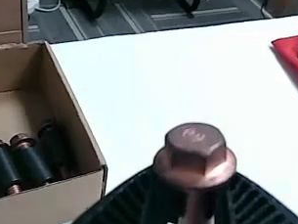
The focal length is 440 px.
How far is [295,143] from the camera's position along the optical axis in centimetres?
43.0

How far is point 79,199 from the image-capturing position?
32.1 cm

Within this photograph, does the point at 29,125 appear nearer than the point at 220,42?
Yes

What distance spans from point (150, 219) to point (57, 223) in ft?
0.77

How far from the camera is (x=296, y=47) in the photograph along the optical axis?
542mm

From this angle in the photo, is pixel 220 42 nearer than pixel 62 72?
No

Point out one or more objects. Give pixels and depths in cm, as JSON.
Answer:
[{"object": "copper bolt", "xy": [195, 151], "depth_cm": 11.9}]

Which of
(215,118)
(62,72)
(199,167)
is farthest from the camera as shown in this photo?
(215,118)

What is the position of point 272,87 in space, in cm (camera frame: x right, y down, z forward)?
(14.1, -2.8, 49.2)

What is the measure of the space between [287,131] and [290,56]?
0.416 feet

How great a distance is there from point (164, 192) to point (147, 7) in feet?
6.38

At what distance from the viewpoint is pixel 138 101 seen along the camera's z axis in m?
0.45

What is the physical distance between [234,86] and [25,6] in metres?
0.95

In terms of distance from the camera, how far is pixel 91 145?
329 mm

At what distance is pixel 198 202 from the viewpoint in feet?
0.40

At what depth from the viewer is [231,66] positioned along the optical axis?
0.51 metres

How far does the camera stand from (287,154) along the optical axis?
0.42m

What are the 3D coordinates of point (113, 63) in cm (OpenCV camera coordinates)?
(-3.7, -5.3, 48.3)
